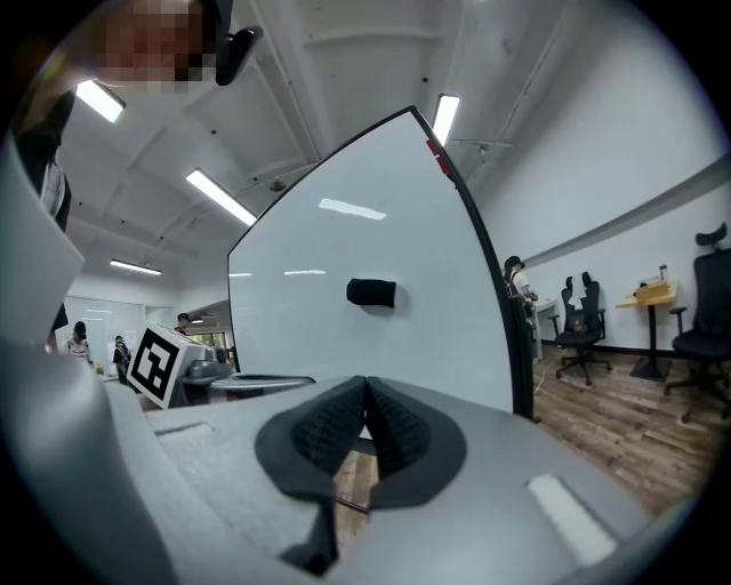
### What is the distance between the camera and the spot at pixel (266, 155) in centimeters?
196.1 centimeters or so.

### Could you check which is nearer to the camera, the spot at pixel (442, 256) or the spot at pixel (260, 162)?
The spot at pixel (442, 256) sits closer.

### What's the camera depth reading for the spot at pixel (257, 353) in centimeters?
68.1 centimeters.

### Is the spot at pixel (268, 173) located more distant from the camera compared to the spot at pixel (467, 363)?
Yes.

